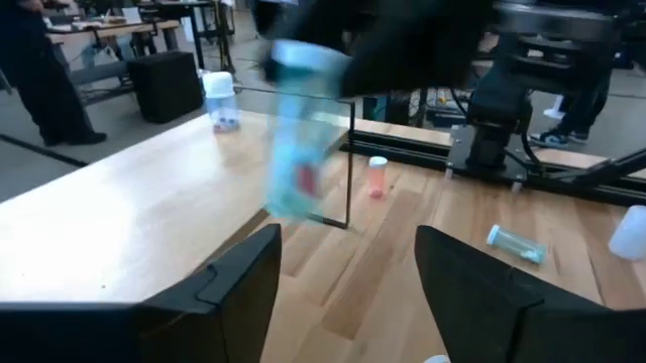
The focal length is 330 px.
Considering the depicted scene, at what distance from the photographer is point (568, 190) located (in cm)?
51.6

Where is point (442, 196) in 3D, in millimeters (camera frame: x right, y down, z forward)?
(189, 19, 527)

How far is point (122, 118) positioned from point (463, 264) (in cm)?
359.7

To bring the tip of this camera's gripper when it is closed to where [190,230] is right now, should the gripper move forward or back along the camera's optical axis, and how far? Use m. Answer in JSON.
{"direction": "forward", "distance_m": 0.129}

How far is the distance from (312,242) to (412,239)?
0.13 meters

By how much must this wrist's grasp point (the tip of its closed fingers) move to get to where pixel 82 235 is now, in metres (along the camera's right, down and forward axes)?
(-0.186, 0.018, 0.125)

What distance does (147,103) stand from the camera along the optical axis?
2.84 meters

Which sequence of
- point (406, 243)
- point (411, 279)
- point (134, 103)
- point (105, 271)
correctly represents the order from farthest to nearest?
point (134, 103), point (406, 243), point (411, 279), point (105, 271)

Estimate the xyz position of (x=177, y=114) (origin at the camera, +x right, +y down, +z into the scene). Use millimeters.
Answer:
(-1376, -650, 3027)

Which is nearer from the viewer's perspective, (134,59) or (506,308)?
(506,308)

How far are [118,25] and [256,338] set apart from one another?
3761 mm

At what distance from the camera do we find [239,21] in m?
5.66

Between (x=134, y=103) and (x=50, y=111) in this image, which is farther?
(x=134, y=103)

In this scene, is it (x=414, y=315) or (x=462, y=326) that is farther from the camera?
(x=414, y=315)

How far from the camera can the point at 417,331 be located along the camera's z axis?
12.75 inches

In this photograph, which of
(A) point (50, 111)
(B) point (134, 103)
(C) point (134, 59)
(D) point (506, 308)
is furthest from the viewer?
(B) point (134, 103)

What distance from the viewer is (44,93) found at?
226.5 cm

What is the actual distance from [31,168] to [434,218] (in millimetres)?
2826

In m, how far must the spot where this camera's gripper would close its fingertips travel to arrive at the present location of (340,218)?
0.38

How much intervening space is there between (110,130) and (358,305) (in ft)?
10.33

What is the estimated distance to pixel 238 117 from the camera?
42.1cm

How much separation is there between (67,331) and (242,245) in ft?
0.17

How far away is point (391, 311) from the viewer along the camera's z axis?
1.128ft

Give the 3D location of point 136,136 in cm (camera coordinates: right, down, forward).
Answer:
(-154.5, -39.2, 266.4)

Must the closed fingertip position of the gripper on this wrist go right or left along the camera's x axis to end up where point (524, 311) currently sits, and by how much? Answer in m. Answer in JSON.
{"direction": "right", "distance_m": 0.026}

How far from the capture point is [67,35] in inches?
97.99

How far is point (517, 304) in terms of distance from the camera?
2.39 inches
